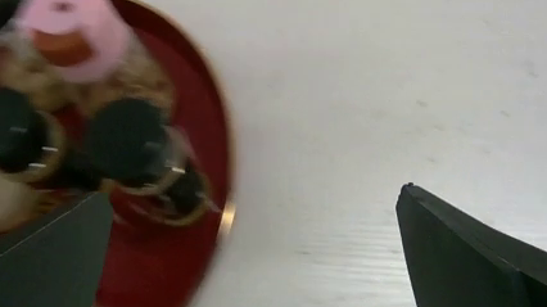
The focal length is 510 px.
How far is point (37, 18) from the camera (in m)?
0.264
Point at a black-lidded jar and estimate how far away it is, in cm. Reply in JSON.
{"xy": [5, 134], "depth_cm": 24.0}
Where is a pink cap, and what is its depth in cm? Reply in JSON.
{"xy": [71, 22], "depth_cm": 25.9}
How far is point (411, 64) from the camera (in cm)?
34.7
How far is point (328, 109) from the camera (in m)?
0.342
